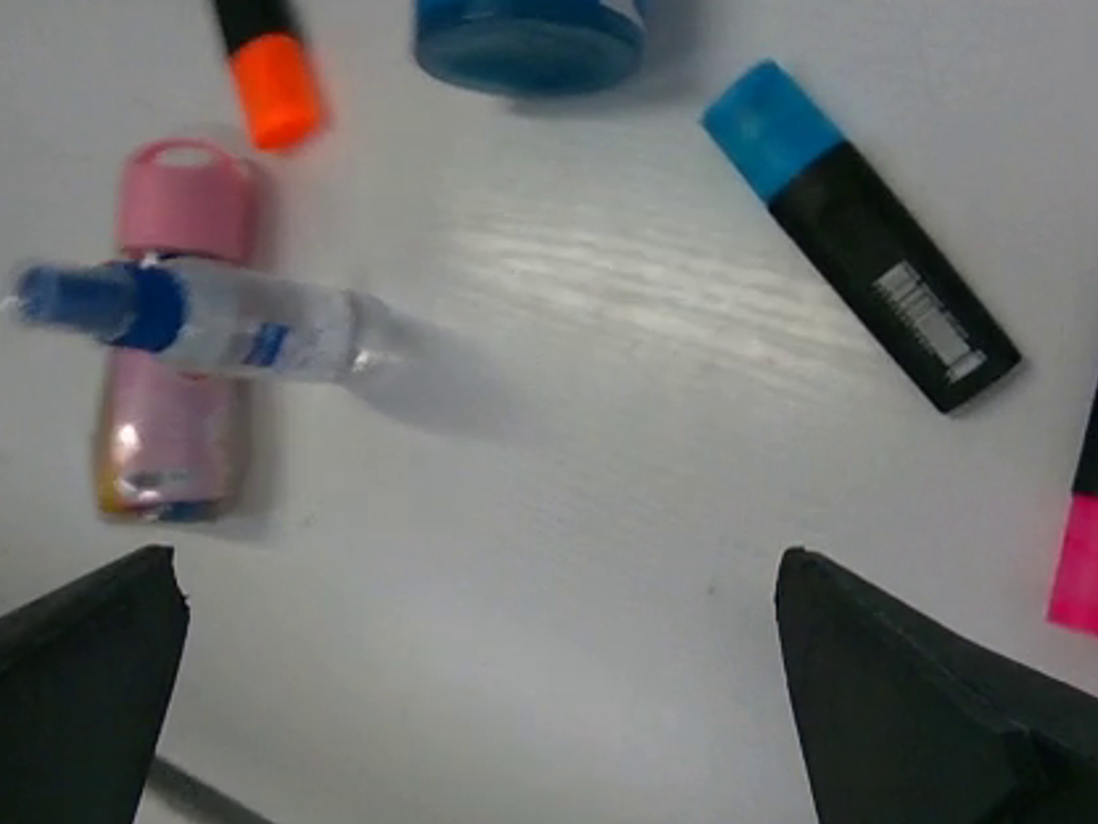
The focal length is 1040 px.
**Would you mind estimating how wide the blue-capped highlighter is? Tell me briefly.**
Roughly 27 mm.

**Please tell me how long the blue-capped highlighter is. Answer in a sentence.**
That's around 104 mm.

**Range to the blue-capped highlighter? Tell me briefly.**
Estimated at 264 mm.

